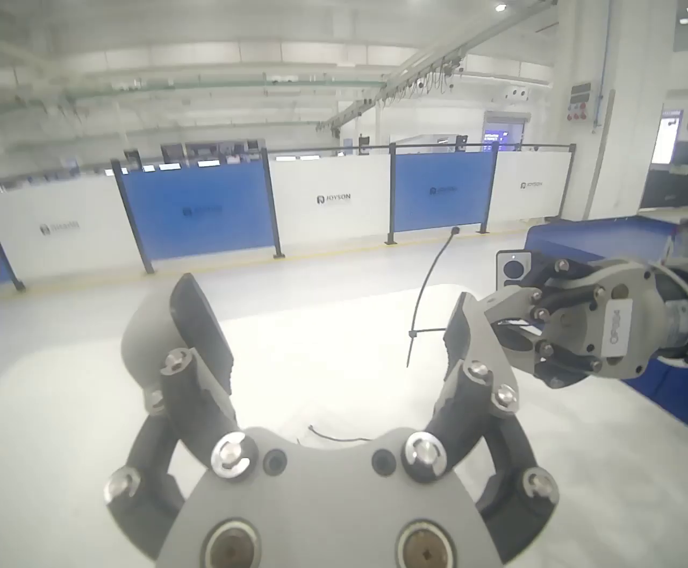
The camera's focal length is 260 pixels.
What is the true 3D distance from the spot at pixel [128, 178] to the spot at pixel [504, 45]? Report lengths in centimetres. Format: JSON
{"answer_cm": 571.7}
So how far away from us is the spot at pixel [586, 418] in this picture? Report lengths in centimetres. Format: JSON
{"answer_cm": 30.0}
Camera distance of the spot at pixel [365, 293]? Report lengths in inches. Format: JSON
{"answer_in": 89.8}
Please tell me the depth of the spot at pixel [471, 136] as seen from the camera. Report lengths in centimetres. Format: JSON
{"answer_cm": 424.9}
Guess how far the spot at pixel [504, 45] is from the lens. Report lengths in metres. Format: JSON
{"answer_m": 3.779}
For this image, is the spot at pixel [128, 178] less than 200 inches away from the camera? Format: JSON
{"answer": true}
